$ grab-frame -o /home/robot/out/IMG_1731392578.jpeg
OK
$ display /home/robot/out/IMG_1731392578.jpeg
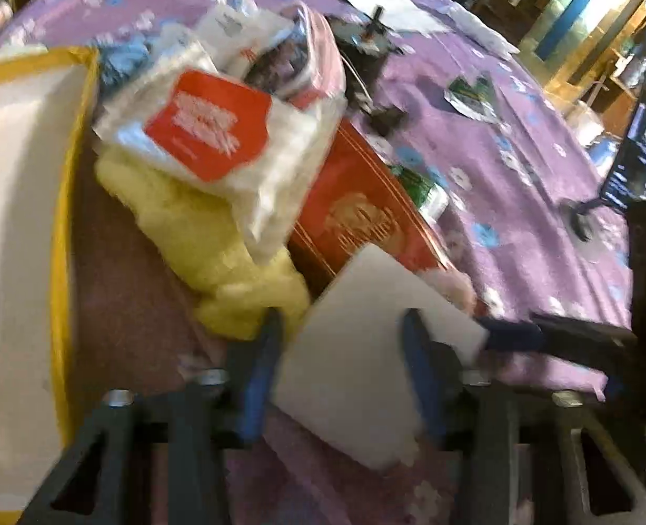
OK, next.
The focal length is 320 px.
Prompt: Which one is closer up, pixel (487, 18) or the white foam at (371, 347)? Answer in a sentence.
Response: The white foam at (371, 347) is closer to the camera.

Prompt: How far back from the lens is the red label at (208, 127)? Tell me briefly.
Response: About 12.0 centimetres from the camera.

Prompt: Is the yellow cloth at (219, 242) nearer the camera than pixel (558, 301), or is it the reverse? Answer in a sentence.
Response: The yellow cloth at (219, 242) is closer to the camera.

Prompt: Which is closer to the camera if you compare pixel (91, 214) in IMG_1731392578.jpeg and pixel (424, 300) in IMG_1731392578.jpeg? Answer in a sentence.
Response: I'd say pixel (424, 300) in IMG_1731392578.jpeg.

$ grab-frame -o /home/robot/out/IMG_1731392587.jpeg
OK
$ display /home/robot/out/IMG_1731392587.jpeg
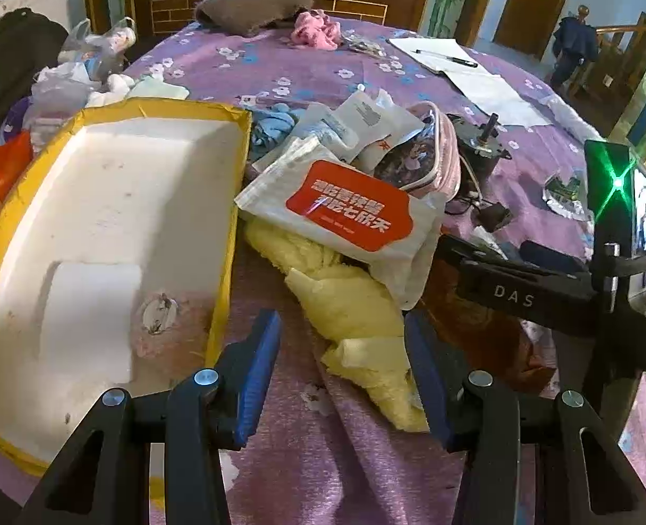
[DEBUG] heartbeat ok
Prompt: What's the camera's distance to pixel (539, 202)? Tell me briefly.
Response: 30.5 centimetres, roughly.

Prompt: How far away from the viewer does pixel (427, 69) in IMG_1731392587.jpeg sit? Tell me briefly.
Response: 47.9 centimetres, roughly.

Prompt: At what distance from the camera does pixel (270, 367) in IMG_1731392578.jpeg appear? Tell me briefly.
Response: 9.4 centimetres, roughly.

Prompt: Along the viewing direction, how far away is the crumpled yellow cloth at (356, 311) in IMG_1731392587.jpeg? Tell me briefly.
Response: 17.2 centimetres.

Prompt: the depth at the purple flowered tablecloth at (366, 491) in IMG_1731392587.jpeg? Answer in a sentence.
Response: The purple flowered tablecloth at (366, 491) in IMG_1731392587.jpeg sits about 14.1 centimetres away.

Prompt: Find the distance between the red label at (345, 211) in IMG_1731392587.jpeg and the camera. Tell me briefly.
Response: Somewhere near 18.5 centimetres.

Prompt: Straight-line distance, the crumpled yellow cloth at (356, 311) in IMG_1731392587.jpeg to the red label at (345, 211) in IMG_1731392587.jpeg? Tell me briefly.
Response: ~5.7 centimetres

